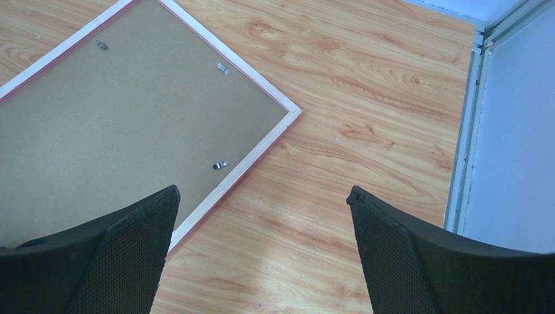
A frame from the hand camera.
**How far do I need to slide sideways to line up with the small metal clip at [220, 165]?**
Should be 2.8 in to the left.

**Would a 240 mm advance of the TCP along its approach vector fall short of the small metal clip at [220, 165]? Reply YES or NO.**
NO

